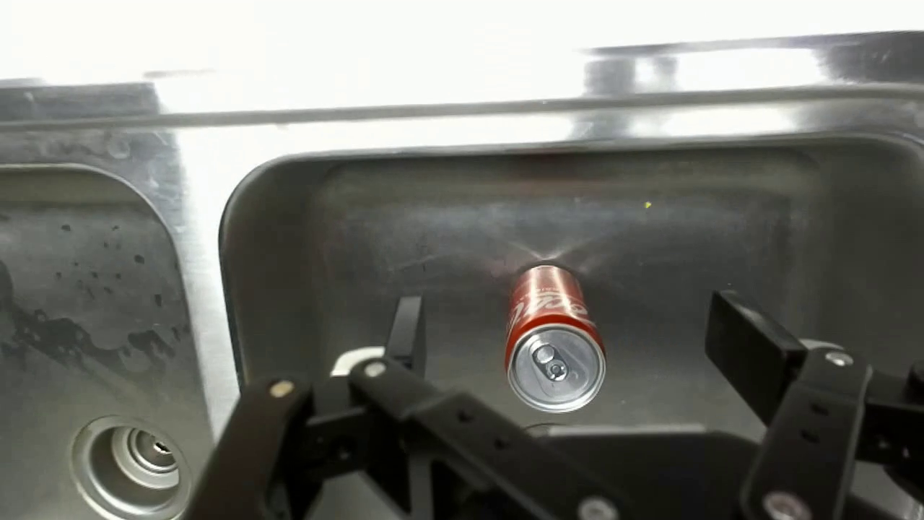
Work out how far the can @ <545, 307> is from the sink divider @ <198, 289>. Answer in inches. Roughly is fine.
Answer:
7 in
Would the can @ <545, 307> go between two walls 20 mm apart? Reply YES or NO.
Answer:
NO
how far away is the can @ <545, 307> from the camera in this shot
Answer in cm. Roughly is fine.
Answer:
30 cm
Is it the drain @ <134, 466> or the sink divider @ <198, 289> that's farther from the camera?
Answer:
The drain
